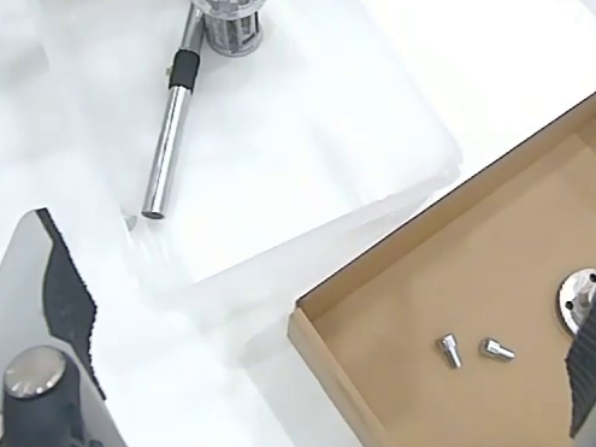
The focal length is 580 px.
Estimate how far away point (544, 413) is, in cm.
36.3
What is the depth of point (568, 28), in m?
0.517
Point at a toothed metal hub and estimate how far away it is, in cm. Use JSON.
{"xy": [230, 0], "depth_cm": 41.7}
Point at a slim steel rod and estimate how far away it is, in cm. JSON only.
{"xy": [171, 130], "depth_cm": 41.6}
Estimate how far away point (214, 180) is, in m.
0.411
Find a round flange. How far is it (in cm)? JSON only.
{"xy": [574, 287], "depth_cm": 40.0}
